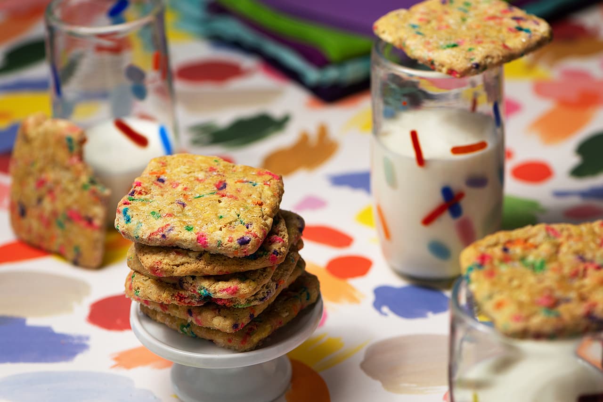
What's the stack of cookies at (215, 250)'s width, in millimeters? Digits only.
84

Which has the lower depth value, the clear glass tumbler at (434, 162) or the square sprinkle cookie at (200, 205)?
square sprinkle cookie

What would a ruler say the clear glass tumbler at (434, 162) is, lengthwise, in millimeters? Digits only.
110

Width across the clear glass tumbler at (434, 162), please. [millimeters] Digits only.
69

